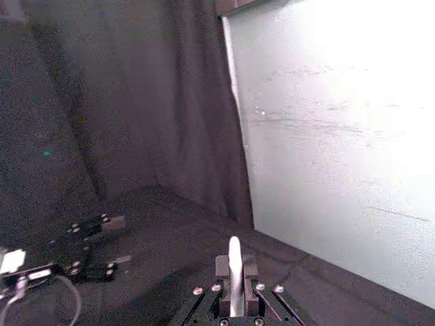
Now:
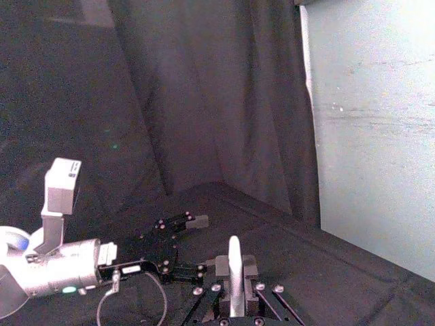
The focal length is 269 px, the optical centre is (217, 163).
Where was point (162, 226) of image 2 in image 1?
[76, 229]
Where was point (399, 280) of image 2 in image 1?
[296, 261]
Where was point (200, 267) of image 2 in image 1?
[110, 265]
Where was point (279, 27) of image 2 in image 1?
[204, 35]
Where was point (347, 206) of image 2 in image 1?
[274, 202]
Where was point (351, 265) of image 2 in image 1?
[260, 252]
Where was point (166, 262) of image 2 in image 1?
[75, 263]
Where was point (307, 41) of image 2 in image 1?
[232, 48]
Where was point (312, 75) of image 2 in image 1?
[237, 81]
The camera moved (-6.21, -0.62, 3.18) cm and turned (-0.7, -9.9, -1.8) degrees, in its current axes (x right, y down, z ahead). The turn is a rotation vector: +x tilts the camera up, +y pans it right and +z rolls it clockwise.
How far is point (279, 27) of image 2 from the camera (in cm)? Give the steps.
Same point in image 1: (204, 35)
Lens distortion: small
With the camera's turn undone = (204, 35) rotated by (0.7, 9.9, 1.8) degrees = (255, 30)
Parallax in x = 255 - 279 = -24 px
Pixels from centre = 255 - 217 = 38 px
Depth = (focal length * move right - pixels from centre * move ahead) / parallax = (269 * (-6.21) - 38 * 3.18) / (-24) = (-1670.49 - 120.84) / (-24) = -1791.33 / (-24) = 74.6 cm
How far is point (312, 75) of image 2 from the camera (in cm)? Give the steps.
Same point in image 1: (237, 81)
Lens distortion: small
With the camera's turn undone = (237, 81) rotated by (0.7, 9.9, 1.8) degrees = (288, 76)
Parallax in x = 288 - 312 = -24 px
Pixels from centre = 288 - 217 = 71 px
Depth = (focal length * move right - pixels from centre * move ahead) / parallax = (269 * (-6.21) - 71 * 3.18) / (-24) = (-1670.49 - 225.78) / (-24) = -1896.27 / (-24) = 79.0 cm
